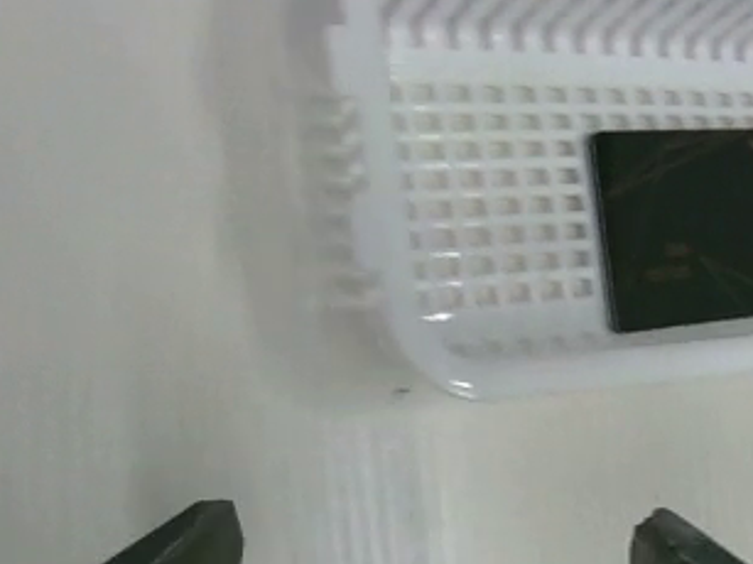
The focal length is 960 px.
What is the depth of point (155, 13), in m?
0.212
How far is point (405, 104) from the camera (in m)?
0.234
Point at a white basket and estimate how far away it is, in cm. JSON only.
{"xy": [511, 30], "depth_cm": 24.7}
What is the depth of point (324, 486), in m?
0.222
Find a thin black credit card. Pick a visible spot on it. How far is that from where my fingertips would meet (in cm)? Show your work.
Where the fingertips would meet: pixel (428, 534), depth ≈ 14.9 cm
Thin black credit card: pixel (717, 224), depth ≈ 26.8 cm
Ahead = object depth - fingertip depth = 26.8 - 14.9 = 11.9 cm
Right of the fingertips ≈ 8.2 cm
Down from the fingertips ≈ -7.2 cm
Distance = √(ahead² + right² + down²) = √(11.9² + 8.2² + (-7.2)²) = 16.1 cm
